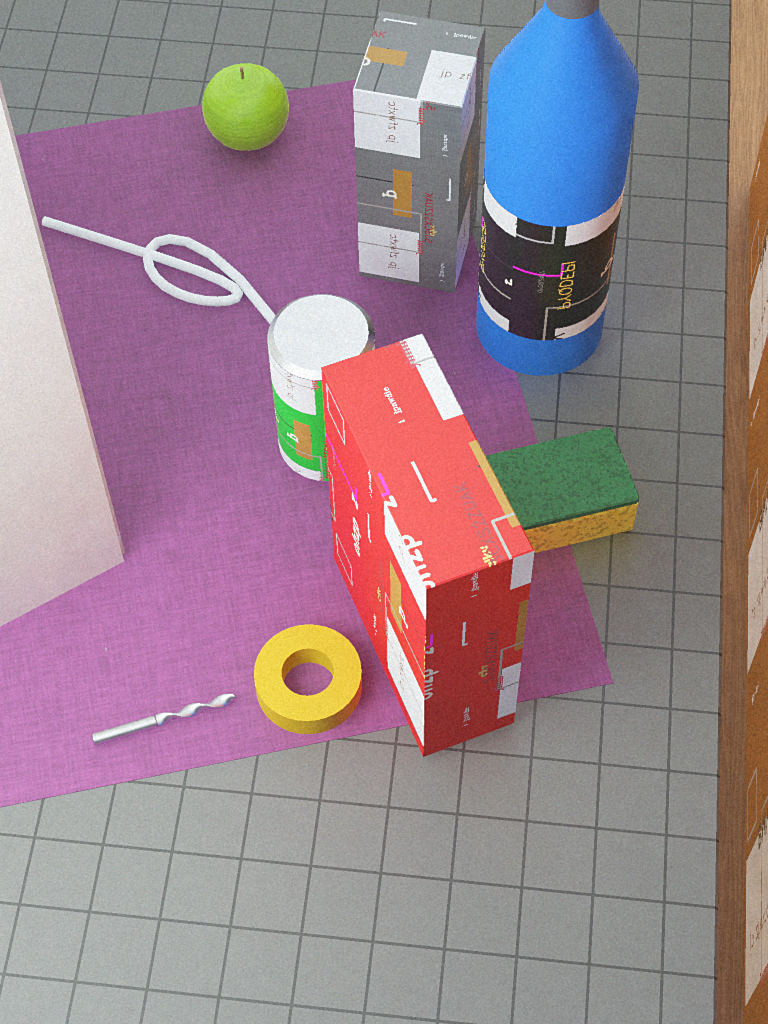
Prompt: Camera distance of the point at (689,888)?
Response: around 104.2 cm

Prompt: checking depth order, the can near (298,375) or the box near (426,543) nearer the camera?
Response: the box

Prompt: Estimate the distance between the camera and the point at (71,734).
Response: around 109.7 cm

Prompt: distance between the can near (298,375) and the box near (426,543)?
Response: around 20.8 cm

Prompt: Camera distance of the point at (63,579)?
Response: around 113.6 cm

Prompt: Can you estimate how far the point at (221,20) is from the point at (689,888)?
Response: around 77.3 cm

